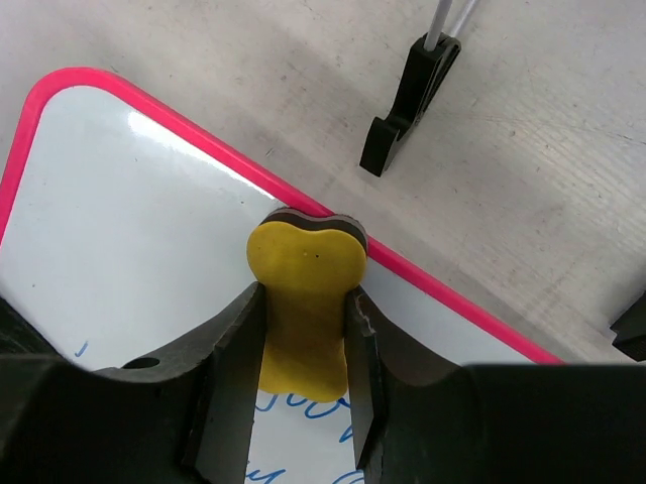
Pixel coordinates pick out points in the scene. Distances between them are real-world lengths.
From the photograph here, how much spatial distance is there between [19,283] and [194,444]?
0.15 meters

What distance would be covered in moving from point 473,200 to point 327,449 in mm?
146

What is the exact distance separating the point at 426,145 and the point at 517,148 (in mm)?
45

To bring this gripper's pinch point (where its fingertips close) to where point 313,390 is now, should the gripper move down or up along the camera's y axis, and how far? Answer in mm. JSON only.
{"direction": "down", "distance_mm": 38}

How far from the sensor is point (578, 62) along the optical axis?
180mm

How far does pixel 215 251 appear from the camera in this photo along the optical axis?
0.500 feet

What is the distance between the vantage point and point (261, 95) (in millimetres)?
244

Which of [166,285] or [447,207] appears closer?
[166,285]

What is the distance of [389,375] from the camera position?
68mm

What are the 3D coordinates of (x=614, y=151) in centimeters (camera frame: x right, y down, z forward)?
(13.4, -4.4, 18.0)

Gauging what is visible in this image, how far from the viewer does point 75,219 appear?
150 mm

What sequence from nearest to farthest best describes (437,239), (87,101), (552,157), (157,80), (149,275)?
(87,101), (149,275), (552,157), (437,239), (157,80)

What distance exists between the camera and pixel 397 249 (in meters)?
0.23

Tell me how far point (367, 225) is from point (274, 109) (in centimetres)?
9.2

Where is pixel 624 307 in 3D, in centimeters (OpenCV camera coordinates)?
(14.6, 2.9, 18.9)

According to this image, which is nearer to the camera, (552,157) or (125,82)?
(125,82)

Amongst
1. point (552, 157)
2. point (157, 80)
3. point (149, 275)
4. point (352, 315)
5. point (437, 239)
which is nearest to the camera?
point (352, 315)

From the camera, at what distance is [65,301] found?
0.16m

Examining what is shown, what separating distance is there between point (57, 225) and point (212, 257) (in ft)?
0.20

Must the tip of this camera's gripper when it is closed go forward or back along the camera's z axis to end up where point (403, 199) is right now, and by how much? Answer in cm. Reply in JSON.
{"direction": "forward", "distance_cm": 7.2}

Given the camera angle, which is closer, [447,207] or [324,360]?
[324,360]

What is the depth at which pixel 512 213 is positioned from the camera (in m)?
0.20

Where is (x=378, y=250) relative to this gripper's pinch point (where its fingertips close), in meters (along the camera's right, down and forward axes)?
(0.027, -0.016, 0.004)

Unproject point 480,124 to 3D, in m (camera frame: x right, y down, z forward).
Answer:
(0.080, -0.063, 0.200)

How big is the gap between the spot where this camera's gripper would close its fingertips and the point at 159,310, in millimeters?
63

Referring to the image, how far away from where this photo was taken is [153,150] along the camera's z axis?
0.455 ft

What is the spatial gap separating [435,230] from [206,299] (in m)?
0.13
